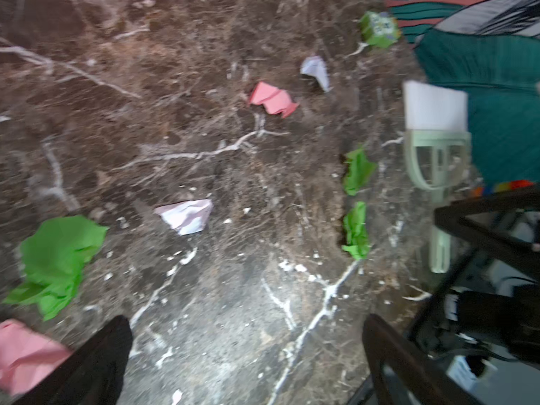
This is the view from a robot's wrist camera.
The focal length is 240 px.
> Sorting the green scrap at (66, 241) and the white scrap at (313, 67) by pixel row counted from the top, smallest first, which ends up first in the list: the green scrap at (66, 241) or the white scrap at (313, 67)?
The white scrap
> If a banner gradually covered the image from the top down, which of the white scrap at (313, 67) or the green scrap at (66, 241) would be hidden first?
The white scrap
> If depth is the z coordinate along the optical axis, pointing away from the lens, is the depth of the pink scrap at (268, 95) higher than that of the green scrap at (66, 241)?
Yes
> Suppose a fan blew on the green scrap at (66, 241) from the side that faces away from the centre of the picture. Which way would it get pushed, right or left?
Right
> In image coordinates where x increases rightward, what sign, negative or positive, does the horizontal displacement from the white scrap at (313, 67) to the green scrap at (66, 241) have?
Negative
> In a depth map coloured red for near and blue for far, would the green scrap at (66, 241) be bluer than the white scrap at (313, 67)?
No
